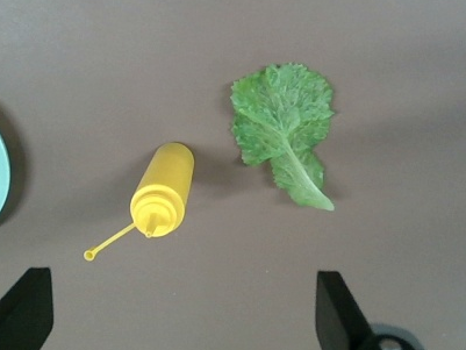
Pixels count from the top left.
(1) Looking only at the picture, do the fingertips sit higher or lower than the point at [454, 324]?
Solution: Higher
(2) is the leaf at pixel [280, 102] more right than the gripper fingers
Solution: Yes
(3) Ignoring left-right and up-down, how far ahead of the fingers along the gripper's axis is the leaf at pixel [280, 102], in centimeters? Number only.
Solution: 33.2
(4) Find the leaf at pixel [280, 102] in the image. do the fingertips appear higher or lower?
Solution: Lower
